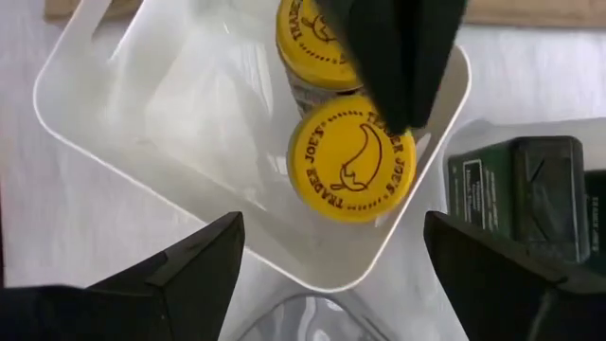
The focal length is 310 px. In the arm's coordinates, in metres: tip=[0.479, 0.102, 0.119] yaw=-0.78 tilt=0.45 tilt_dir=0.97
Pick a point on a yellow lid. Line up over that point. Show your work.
Yellow lid: pixel (352, 165)
Going straight down, the gripper lands at: (337, 223)
Gap right in the picture ≈ 0.005 m
Gap up in the picture ≈ 0.022 m
Picture right, in the arm's axes = (cos(yaw), sin(yaw)) = (cos(-0.78), sin(-0.78)) = (0.711, -0.703)
Picture up, in the arm's axes = (-sin(yaw), cos(yaw)) = (0.703, 0.711)
Move = gap right × picture right + gap up × picture up = 0.005 × (0.711, -0.703) + 0.022 × (0.703, 0.711) = (0.019, 0.012) m
Goal = tip + move = (0.479, 0.102) + (0.019, 0.012) = (0.498, 0.114) m
Length of the move = √(0.019² + 0.012²) = 0.022 m
Lined up before the move (within 0.02 m)? 0.022 ≥ 0.02, so no
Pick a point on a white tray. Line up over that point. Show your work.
White tray: pixel (177, 110)
Going straight down, the gripper lands at: (337, 223)
Gap right in the picture ≈ -0.122 m
Gap up in the picture ≈ 0.075 m
Picture right, in the arm's axes = (cos(yaw), sin(yaw)) = (cos(-0.78), sin(-0.78)) = (0.711, -0.703)
Picture up, in the arm's axes = (-sin(yaw), cos(yaw)) = (0.703, 0.711)
Move = gap right × picture right + gap up × picture up = -0.122 × (0.711, -0.703) + 0.075 × (0.703, 0.711) = (-0.034, 0.139) m
Goal = tip + move = (0.479, 0.102) + (-0.034, 0.139) = (0.445, 0.241) m
Length of the move = √((-0.034)² + 0.139²) = 0.143 m
Lined up before the move (within 0.02 m)? 0.143 ≥ 0.02, so no
